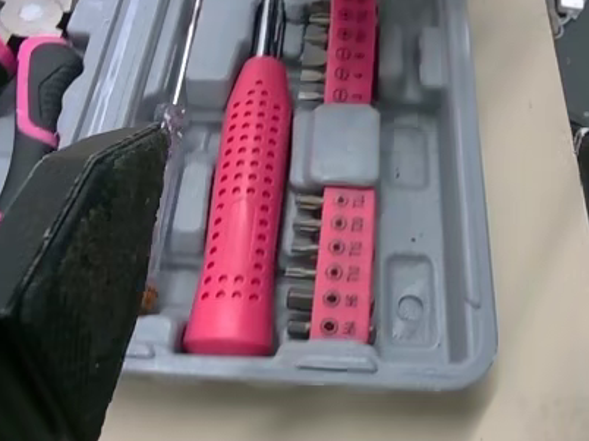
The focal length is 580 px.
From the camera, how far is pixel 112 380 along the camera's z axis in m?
0.08

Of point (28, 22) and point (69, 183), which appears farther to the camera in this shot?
point (28, 22)

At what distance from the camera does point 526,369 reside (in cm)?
16.2

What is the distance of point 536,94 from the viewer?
210mm

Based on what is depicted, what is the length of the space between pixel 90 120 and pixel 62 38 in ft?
0.14

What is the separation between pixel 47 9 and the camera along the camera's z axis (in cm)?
21.0

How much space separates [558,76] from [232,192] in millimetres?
137

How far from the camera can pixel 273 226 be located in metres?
0.18

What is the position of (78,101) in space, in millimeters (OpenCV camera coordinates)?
(-69, -38, 189)

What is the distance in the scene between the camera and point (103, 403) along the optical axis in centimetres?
7.6

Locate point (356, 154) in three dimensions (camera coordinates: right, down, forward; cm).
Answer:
(2.0, -2.1, 18.1)

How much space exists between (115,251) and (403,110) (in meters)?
0.14

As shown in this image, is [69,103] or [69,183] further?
[69,103]

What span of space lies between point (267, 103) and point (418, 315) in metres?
0.08

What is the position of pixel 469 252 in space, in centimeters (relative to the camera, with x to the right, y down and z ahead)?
(5.0, 0.9, 16.1)

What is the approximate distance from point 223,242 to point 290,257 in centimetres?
2.1

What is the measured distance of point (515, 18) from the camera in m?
0.23

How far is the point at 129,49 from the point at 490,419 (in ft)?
0.54

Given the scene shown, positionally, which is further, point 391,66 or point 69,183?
point 391,66

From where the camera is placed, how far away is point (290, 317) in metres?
0.17

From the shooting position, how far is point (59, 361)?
6.5 centimetres
